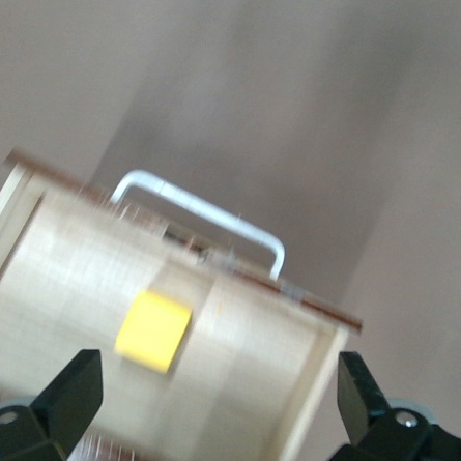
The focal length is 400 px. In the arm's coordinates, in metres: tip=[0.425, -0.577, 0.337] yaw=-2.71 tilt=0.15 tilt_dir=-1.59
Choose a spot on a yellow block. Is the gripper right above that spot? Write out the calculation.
Yellow block: pixel (154, 325)
Where the gripper would land: (219, 296)
Gap right in the image ≈ -0.060 m
Gap up in the image ≈ -0.022 m
Image right, in the arm's axes = (cos(yaw), sin(yaw)) = (cos(-2.71), sin(-2.71)) = (-0.908, -0.418)
Image up, in the arm's axes = (-sin(yaw), cos(yaw)) = (0.418, -0.908)
Move = gap right × image right + gap up × image up = -0.060 × (-0.908, -0.418) + (-0.022) × (0.418, -0.908) = (0.045, 0.045) m
Target = tip + move = (0.425, -0.577) + (0.045, 0.045) = (0.470, -0.532) m
Length of the move = √(0.045² + 0.045²) = 0.064 m
Lined up (within 0.02 m)? 0.064 ≥ 0.02, so no
